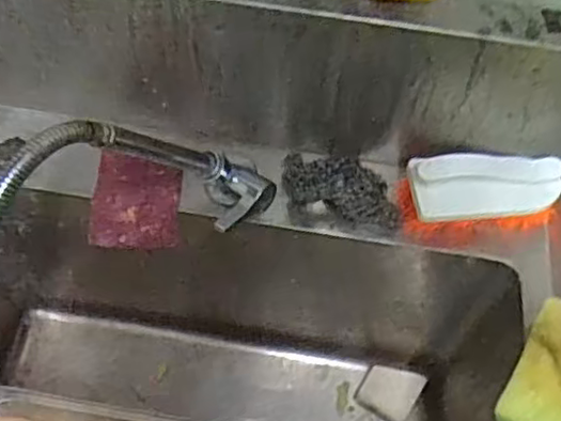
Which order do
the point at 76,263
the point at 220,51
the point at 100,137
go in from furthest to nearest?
the point at 76,263, the point at 220,51, the point at 100,137

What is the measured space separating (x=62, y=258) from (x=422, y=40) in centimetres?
47.3

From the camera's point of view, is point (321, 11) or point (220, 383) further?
point (220, 383)

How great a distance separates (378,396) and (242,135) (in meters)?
0.371

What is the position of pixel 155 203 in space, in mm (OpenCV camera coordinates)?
(-110, -6, 623)

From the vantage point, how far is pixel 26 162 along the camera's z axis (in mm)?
409

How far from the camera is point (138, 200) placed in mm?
624

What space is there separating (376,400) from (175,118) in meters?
0.413

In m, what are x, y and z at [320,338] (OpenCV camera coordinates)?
(0.049, 0.157, 0.878)

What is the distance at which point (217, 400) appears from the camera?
2.792 feet

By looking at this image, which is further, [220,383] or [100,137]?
[220,383]

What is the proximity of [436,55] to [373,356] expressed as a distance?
44.6 centimetres

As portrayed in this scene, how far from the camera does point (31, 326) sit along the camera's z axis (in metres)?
0.858

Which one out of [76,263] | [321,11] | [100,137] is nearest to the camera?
[100,137]

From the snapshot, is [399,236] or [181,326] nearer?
[399,236]

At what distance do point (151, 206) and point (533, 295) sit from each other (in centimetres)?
33.7

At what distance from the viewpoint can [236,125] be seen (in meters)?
0.652

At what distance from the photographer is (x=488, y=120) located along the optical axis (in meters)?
0.599

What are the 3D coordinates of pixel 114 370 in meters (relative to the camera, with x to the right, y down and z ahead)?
(-0.201, 0.194, 0.860)

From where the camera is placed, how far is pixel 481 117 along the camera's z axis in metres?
0.596

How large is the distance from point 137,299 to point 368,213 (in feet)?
1.202

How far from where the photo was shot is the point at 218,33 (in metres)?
0.552

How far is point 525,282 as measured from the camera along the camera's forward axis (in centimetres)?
61.8
